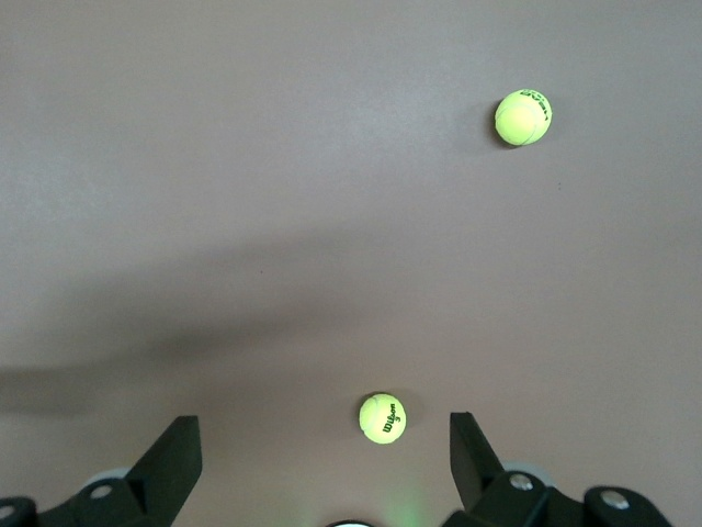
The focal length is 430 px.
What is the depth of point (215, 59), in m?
0.54
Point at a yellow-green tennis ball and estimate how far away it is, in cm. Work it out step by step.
Position in the image: (383, 419)
Edges: (382, 393), (382, 444)
Size in pixels = 444 - 393 = 51 px
Physical size ≈ 6.9 cm
Depth = focal length * physical size / size in pixels = 430 * 6.9 / 51 = 58.2 cm
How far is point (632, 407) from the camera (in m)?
0.66
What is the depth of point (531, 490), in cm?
10.1
